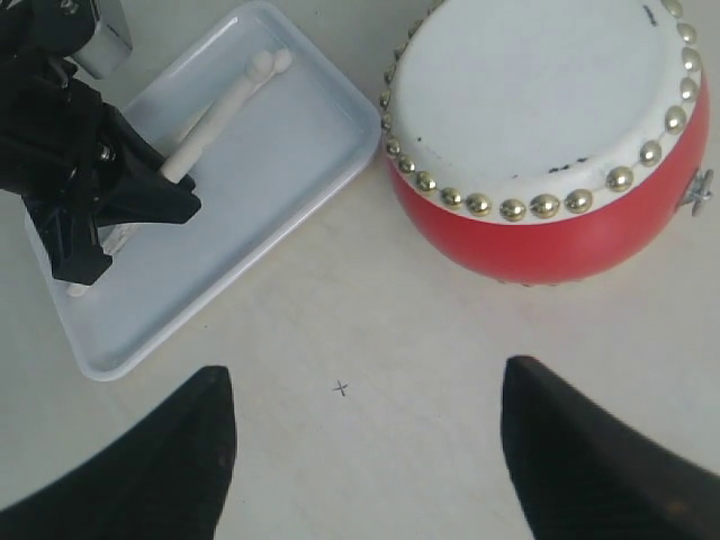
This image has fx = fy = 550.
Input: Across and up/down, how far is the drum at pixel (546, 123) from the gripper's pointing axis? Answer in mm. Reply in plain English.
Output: The in-plane displacement from the gripper axis to the drum at pixel (546, 123) amounts to 68 millimeters to the right and 45 millimeters up.
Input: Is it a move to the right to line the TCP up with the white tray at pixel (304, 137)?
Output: No
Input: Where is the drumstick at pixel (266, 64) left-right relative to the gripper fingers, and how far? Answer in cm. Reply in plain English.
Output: The sideways correction needed to align the end effector with the drumstick at pixel (266, 64) is 6.4 centimeters to the left.
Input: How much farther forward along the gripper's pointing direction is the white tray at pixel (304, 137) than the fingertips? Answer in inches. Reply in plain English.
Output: To be level with the white tray at pixel (304, 137), the gripper must still advance 11.0 inches.
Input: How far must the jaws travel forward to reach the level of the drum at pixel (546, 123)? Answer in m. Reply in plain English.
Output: Along the tool axis, the drum at pixel (546, 123) sits beyond the tool tip by 0.105 meters.
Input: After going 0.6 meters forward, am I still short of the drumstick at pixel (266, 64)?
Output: No
